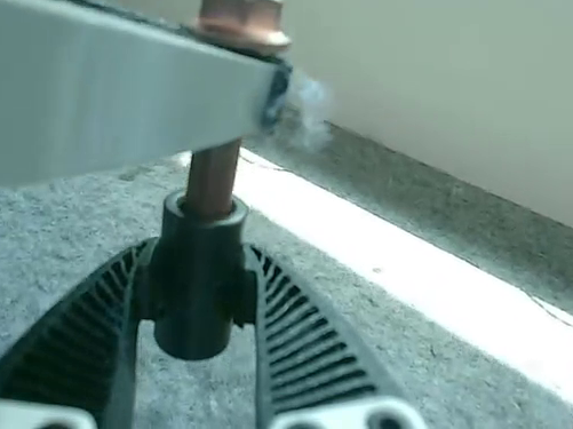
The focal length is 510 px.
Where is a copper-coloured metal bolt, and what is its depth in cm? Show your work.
Pixel: (238, 16)
Edges: (201, 9), (280, 27)
Span in the image = √((280 - 201)² + (27 - 9)²) = 81 px
True span ≈ 1.7 cm
Distance = focal length · true span / span in the image = 510 · 1.7 / 81 = 10.7 cm
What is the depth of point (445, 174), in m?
0.464
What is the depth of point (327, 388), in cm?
8.2
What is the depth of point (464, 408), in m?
0.256
